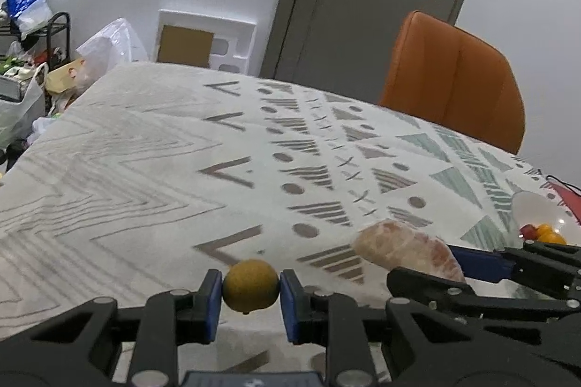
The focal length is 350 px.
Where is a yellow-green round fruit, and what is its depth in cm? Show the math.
Position in the image: (250, 285)
Opposite edges: (242, 261), (256, 309)
Span in pixels = √((256 - 242)² + (309 - 261)²) = 50 px
Physical span ≈ 2.1 cm
Depth = focal length × physical span / span in pixels = 350 × 2.1 / 50 = 14.7 cm
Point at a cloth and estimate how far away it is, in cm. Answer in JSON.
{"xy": [171, 173], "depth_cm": 26.3}
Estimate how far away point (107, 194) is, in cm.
22.9
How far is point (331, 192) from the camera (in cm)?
28.5
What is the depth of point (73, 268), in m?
0.178
